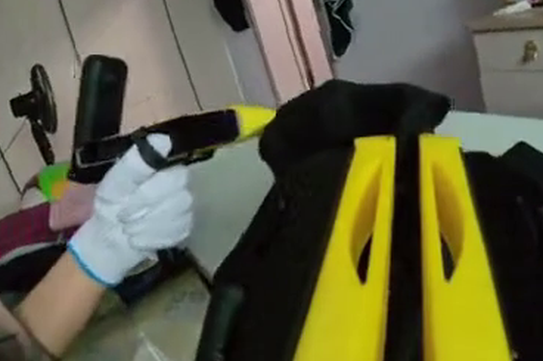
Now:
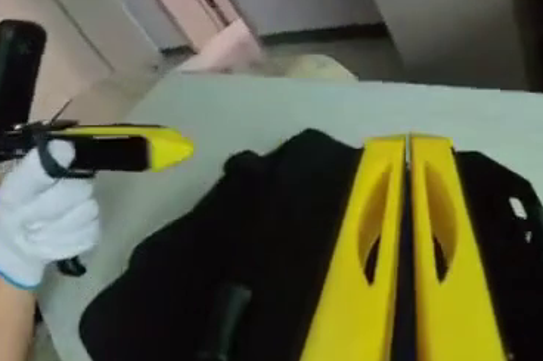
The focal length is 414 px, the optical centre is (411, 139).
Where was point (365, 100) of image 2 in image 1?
[533, 130]
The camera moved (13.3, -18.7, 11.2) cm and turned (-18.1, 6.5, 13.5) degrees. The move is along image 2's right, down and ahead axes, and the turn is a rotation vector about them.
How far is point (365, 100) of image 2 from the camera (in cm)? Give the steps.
Same point in image 1: (533, 130)
Lens distortion: small
Without the rotation = (533, 130) rotated by (18.1, -6.5, -13.5) degrees = (468, -28)
Disparity in y = -28 - 100 = -128 px
Pixels from centre = -28 - 139 = -167 px
Depth = (focal length · move down - pixels from centre · move ahead) / disparity = (414 · (-18.7) - (-167) · 11.2) / (-128) = (-7741.8 - (-1870.4)) / (-128) = -5871.4 / (-128) = 45.9 cm
